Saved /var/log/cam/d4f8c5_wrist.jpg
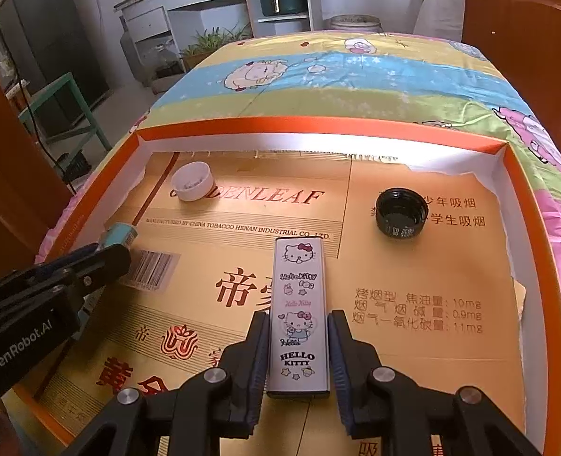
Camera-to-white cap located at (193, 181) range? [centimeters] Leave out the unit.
19.8
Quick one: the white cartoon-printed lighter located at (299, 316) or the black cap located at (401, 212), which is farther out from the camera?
black cap
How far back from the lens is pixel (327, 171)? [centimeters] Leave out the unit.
19.2
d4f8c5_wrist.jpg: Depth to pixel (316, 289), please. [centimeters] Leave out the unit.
12.6
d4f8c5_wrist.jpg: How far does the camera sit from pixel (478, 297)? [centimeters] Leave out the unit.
12.0
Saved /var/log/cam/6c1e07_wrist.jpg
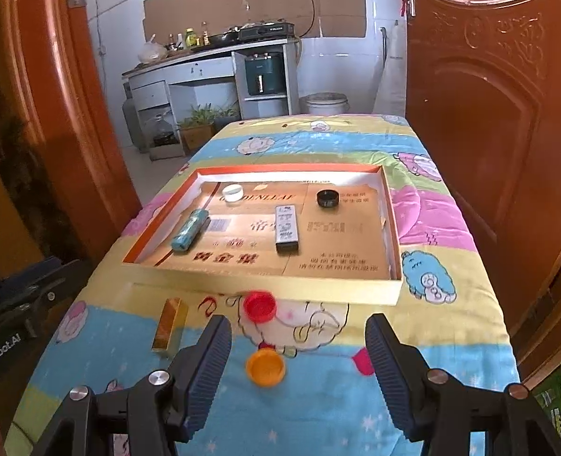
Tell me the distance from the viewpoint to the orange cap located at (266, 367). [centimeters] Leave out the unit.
21.3
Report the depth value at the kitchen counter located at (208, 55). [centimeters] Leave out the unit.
157.9
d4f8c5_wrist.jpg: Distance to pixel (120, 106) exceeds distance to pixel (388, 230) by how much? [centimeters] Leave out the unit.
171.2
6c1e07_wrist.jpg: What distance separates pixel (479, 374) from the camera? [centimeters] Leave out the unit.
17.5
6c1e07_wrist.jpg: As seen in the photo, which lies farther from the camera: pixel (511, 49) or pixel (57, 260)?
pixel (511, 49)
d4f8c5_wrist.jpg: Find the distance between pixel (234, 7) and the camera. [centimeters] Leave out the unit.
140.2
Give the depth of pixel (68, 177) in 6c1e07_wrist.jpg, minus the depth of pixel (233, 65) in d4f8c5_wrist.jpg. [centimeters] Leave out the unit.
-6.8
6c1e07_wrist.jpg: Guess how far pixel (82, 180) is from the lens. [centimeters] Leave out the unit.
34.3
